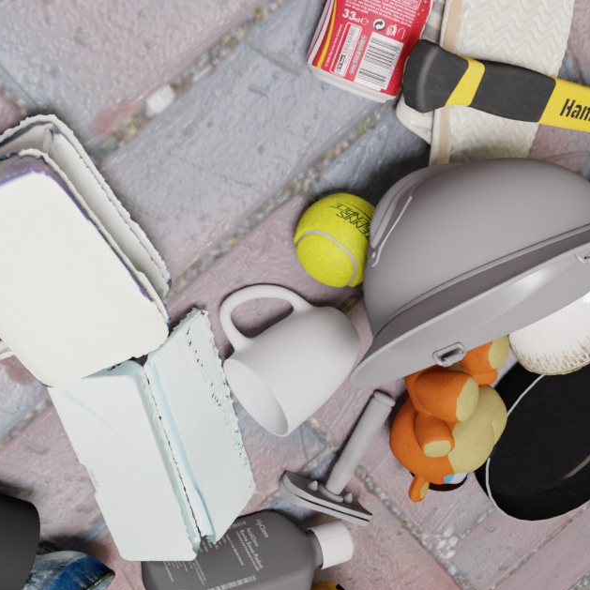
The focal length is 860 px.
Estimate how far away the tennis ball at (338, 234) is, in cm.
61.2
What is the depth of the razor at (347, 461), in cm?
74.1
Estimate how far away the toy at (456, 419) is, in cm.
71.9
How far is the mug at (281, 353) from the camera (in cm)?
64.3
